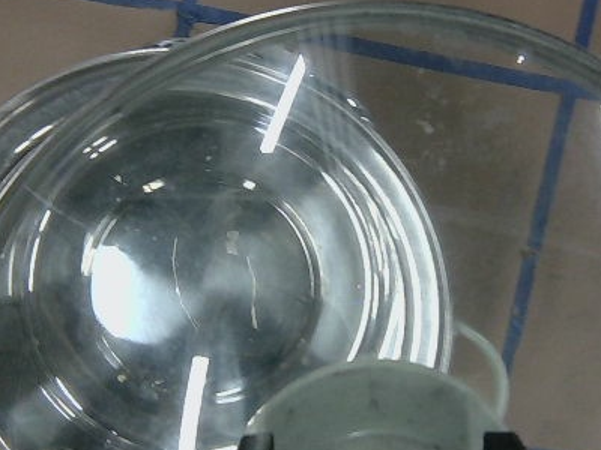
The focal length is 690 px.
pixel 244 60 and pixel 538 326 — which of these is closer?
pixel 244 60

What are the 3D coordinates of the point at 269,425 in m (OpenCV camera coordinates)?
(-0.007, 0.045, 0.157)

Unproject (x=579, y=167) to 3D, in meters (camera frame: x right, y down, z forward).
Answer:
(0.159, -0.033, 0.389)

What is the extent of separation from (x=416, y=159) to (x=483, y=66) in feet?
0.226

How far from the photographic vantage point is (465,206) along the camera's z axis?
43.3 cm

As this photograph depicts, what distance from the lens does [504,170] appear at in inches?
16.80

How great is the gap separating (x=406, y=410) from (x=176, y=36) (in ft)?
1.077

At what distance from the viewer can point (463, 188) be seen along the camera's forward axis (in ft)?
1.414

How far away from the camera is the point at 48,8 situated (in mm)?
421

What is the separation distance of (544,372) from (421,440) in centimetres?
33.7

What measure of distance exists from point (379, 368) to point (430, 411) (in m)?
0.015

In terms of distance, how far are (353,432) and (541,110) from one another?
0.313 meters

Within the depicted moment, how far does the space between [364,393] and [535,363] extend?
33.2 cm

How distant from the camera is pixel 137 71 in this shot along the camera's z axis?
0.638 feet

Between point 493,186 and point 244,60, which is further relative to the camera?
point 493,186

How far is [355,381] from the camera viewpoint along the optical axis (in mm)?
156

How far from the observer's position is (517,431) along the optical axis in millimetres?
453

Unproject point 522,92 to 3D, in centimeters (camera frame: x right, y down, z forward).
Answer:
(13.3, -8.0, 41.1)

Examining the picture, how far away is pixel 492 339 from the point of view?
1.474 feet

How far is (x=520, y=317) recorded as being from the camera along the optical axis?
0.448m
